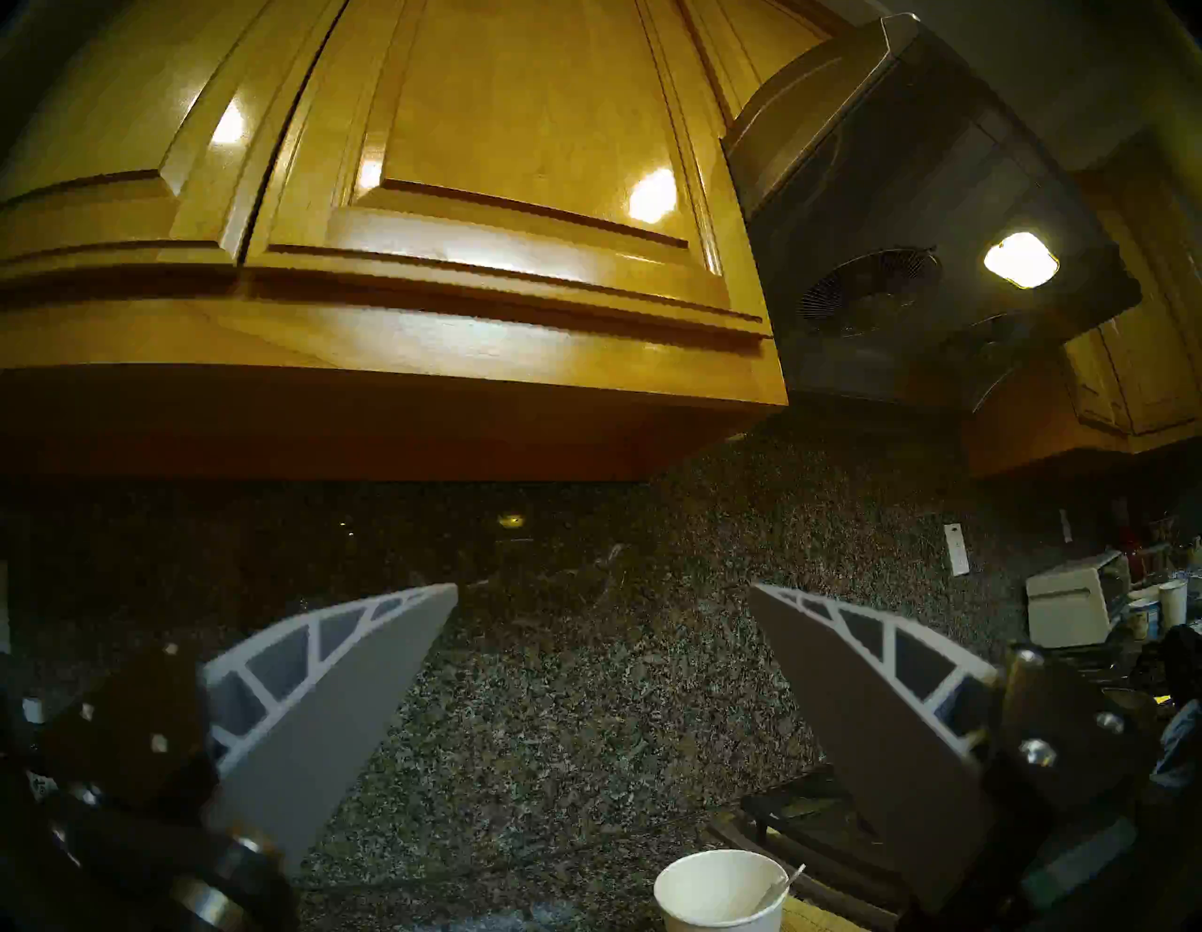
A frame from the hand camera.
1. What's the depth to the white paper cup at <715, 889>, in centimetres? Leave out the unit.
27.9
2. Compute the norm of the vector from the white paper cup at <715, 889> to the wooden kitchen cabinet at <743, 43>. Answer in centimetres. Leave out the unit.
95.1
